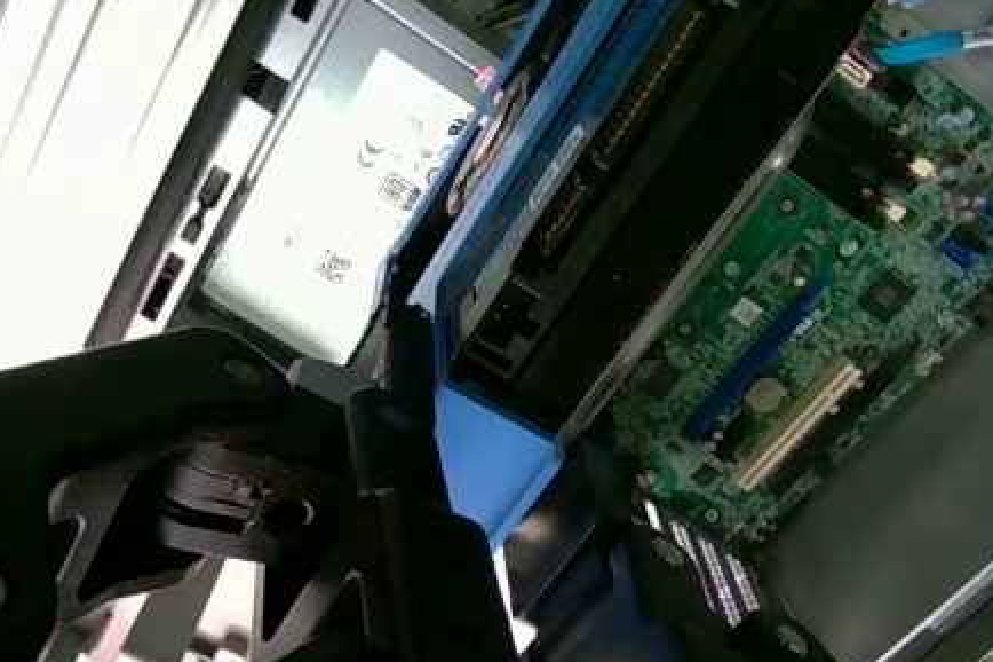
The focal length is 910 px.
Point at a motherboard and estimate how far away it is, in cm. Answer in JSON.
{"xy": [904, 230], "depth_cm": 43.3}
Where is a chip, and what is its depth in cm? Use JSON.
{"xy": [884, 298], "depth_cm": 45.1}
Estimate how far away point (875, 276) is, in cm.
44.6
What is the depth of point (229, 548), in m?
0.107
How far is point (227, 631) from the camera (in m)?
0.587
